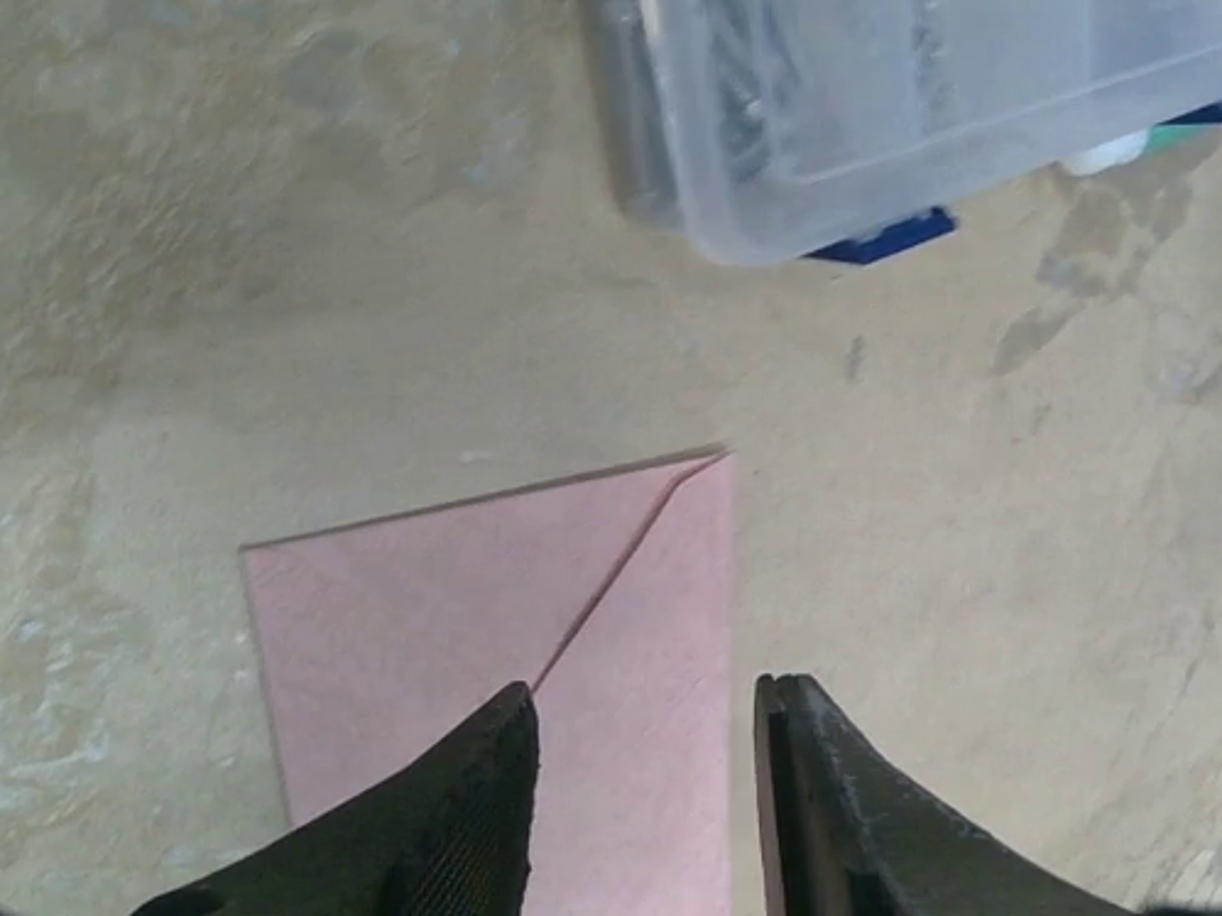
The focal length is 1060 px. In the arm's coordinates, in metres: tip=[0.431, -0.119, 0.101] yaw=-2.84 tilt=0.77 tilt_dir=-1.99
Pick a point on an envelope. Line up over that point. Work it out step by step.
Envelope: pixel (554, 584)
Going straight down, the gripper lands at: (448, 533)
Gap right in the image ~ 0.023 m
Gap up in the image ~ -0.016 m
Image right, in the arm's axes = (cos(yaw), sin(yaw)) = (cos(-2.84), sin(-2.84)) = (-0.955, -0.297)
Image up, in the arm's axes = (-sin(yaw), cos(yaw)) = (0.297, -0.955)
Move = gap right * image right + gap up * image up = 0.023 * (-0.955, -0.297) + (-0.016) * (0.297, -0.955) = (-0.027, 0.008) m
Goal = tip + move = (0.431, -0.119) + (-0.027, 0.008) = (0.404, -0.111) m
Distance to move = sqrt((-0.027)**2 + 0.008**2) = 0.028 m
Lined up already (within 0.02 m)? 0.028 >= 0.02, so no
